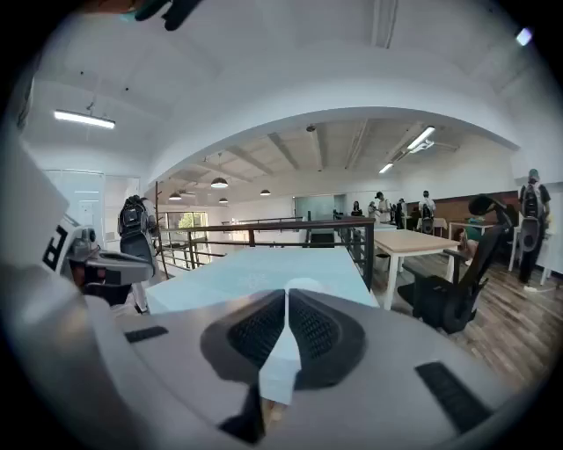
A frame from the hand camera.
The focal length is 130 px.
Taking the plate at (303, 284) as the closer one, how much farther is the surface at (309, 191) (m)? Number only. -> 5.49
Can you tell me which is farther away, the surface at (290, 104) or the surface at (191, 138)? -> surface at (191, 138)
What depth does the camera see the surface at (318, 141) at (m)? Number only. -> 3.98
camera to the surface at (182, 134) longer than camera to the surface at (274, 146)? -> No.
From the camera, how far is the surface at (240, 234) (m)? Number only. -> 6.67
